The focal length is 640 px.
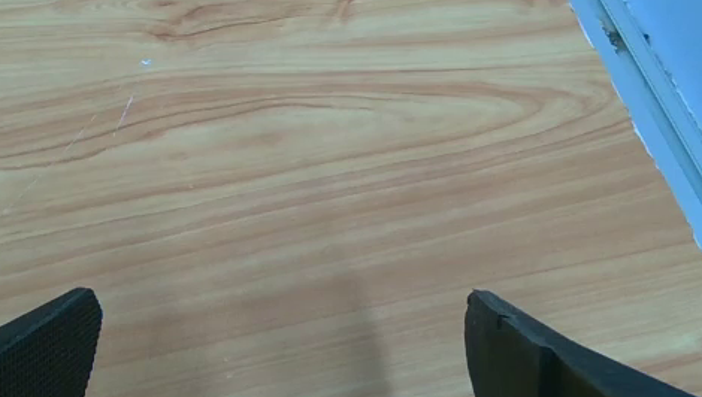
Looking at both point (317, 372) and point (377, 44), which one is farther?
point (377, 44)

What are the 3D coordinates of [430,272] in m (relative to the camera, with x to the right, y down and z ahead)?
(0.026, 0.025, 0.218)

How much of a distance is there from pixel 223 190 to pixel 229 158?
0.012 m

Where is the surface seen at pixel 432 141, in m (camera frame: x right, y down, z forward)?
(0.030, -0.021, 0.243)

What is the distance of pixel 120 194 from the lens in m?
0.203

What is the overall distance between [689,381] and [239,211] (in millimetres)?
164

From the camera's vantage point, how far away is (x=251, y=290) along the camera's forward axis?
0.655ft

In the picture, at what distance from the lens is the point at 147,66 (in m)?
0.227

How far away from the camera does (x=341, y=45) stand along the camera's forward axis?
9.98 inches

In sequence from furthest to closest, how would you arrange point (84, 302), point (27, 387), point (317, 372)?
point (317, 372), point (84, 302), point (27, 387)

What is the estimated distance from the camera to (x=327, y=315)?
7.96 inches

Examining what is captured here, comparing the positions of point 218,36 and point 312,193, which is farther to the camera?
point 218,36

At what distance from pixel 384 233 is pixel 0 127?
13.2cm

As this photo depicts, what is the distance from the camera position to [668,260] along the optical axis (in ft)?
0.806

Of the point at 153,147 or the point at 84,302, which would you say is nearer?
the point at 84,302

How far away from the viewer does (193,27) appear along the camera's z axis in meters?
0.240

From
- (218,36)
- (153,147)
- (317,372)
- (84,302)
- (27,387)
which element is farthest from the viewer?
(218,36)

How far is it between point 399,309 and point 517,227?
0.187 feet

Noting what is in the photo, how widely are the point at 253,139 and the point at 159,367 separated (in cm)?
8.5

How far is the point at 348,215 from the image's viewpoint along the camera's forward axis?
220 mm

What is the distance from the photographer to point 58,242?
0.191 metres

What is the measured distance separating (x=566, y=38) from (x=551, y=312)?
0.418 ft

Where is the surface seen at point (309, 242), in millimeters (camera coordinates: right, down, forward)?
(-14, 15, 212)
